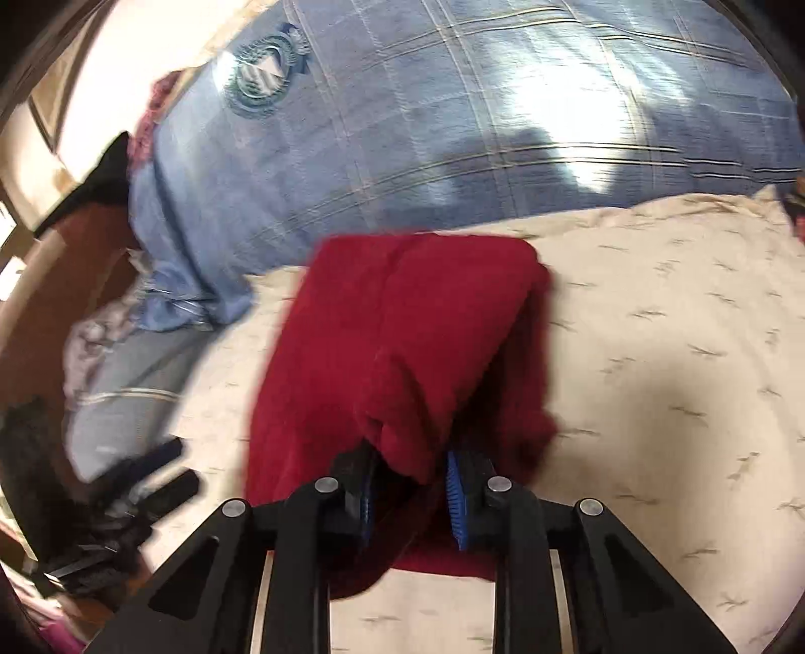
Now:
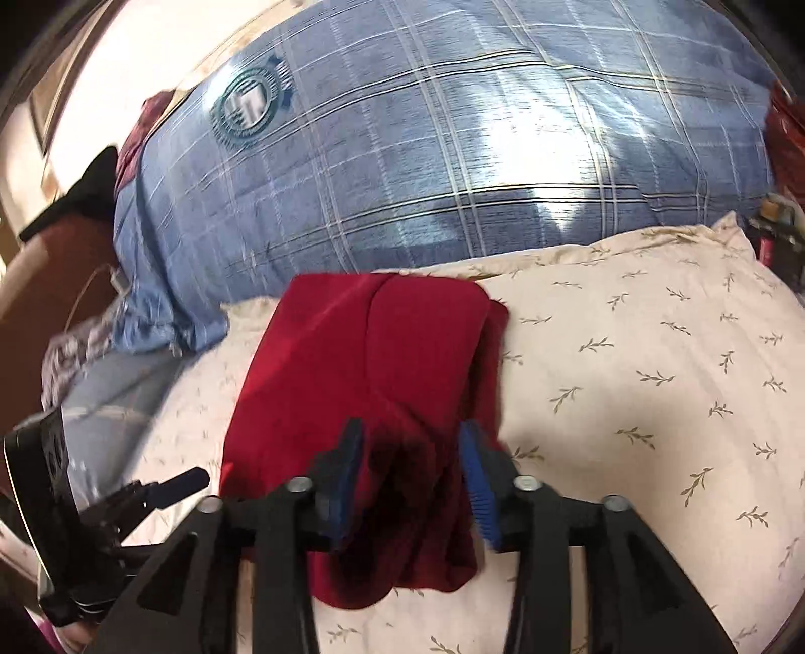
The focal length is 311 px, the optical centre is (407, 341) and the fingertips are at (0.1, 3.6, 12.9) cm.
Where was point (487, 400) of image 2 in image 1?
[533, 368]
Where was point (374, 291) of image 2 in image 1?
[408, 253]
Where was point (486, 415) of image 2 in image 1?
[536, 386]
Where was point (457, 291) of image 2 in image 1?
[505, 251]
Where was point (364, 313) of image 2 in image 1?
[396, 277]
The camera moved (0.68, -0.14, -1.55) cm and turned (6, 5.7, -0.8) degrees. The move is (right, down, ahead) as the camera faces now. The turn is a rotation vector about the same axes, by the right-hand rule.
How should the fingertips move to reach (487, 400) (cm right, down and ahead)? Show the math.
In image 1: (533, 368)
Lens distortion: too large to triangulate
Depth ≈ 18.5 cm
Right of the camera ≈ 5.0 cm
Down from the camera ≈ 3.6 cm
Offset = (right, down, depth) − fingertips = (5.0, 3.6, 18.5) − (0.1, 3.6, 12.9) = (4.9, 0.0, 5.6) cm
Is that point where the fingertips would close? no
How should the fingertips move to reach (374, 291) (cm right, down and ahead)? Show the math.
In image 1: (408, 253)
Lens distortion: small
Corrected for the turn = (408, 253) rotated by (-6, -5.7, 0.8) degrees = (378, 287)
Disparity in x = 378 − 374 = 4 px, too small to triangulate
Depth ≈ 23.7 cm
Right of the camera = (x − centre x) × depth / focal length = (374 − 407) × 23.7 / 311 = -2.5 cm
Down from the camera = (y − centre y) × depth / focal length = (291 − 341) × 23.7 / 311 = -3.8 cm
Offset = (right, down, depth) − fingertips = (-2.5, -3.8, 23.7) − (0.1, 3.6, 12.9) = (-2.6, -7.4, 10.8) cm
Is that point where the fingertips would close? no
